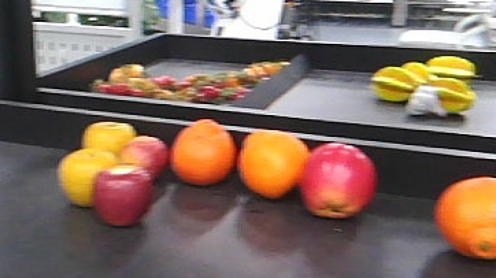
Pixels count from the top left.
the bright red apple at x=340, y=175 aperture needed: 0.094 metres
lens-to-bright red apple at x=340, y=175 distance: 0.846 metres
